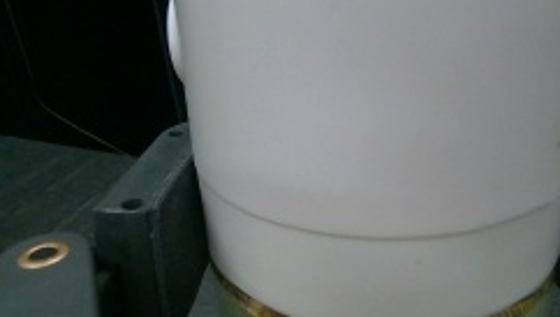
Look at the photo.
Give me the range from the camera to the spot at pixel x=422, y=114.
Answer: Looks like 5.5 centimeters.
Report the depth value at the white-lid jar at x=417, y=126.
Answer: 5.6 centimeters or so.
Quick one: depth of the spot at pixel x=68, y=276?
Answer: Approximately 6.6 centimeters.
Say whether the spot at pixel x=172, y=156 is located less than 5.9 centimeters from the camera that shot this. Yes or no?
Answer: no
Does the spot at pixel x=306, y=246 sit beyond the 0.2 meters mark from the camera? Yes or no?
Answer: no
